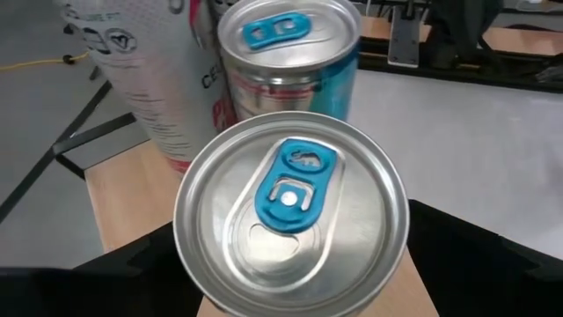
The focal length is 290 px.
Input: distance left right from fingers to the can at column 290, row 219 in inches?
Output: 0.3 in to the left.
Input: For this image, determine the depth of the can at column 290, row 219.
(A) 8.5 in
(B) 14.1 in
(C) 3.1 in
(D) 5.1 in
Output: (C) 3.1 in
